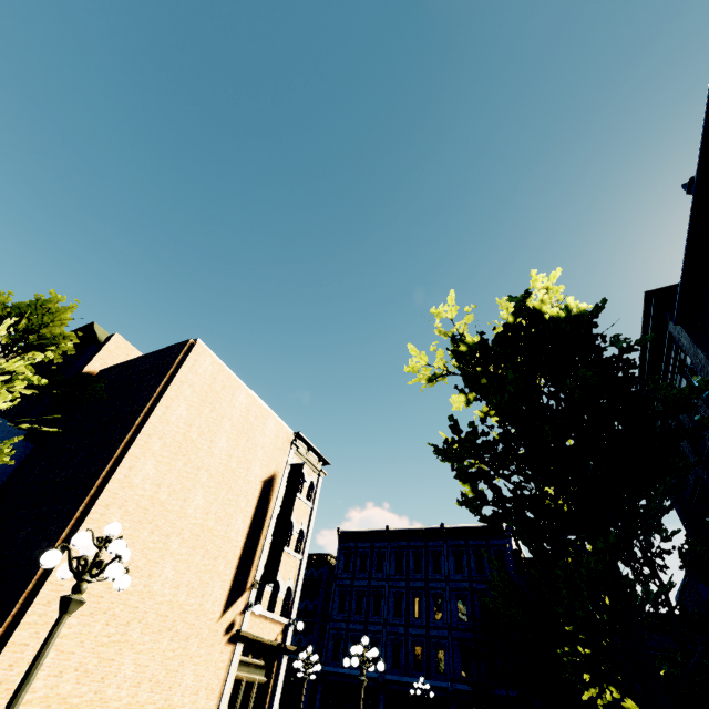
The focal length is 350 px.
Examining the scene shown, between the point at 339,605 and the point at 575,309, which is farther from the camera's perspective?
the point at 339,605

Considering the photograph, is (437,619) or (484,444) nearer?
(484,444)

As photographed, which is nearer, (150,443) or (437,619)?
(150,443)

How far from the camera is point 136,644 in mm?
9977

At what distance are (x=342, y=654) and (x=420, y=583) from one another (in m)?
7.87

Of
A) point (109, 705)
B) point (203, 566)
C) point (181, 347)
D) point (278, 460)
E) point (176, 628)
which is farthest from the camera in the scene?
point (278, 460)

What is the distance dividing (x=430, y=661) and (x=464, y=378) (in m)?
26.2

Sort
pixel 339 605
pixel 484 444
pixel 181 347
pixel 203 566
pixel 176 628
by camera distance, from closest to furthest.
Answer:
pixel 484 444
pixel 176 628
pixel 203 566
pixel 181 347
pixel 339 605

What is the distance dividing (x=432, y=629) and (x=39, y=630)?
25835 mm

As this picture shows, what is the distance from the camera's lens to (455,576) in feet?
90.6

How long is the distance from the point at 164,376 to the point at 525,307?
12.1 meters

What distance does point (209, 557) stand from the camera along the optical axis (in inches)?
499

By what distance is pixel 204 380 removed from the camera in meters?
14.3

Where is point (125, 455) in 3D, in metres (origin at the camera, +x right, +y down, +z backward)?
(-7.02, 3.11, -10.88)

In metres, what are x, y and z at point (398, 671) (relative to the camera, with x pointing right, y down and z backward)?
(3.10, 22.51, -25.14)

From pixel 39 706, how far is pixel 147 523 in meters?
4.09

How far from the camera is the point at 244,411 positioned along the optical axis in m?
15.9

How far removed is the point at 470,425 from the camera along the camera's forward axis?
594 cm

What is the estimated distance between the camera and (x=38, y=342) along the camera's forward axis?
11.1 metres

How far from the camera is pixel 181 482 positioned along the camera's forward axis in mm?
12344

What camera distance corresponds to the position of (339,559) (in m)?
32.4

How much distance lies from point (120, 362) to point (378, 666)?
51.6ft

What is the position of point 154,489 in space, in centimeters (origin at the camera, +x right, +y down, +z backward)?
(-646, 435, -1145)
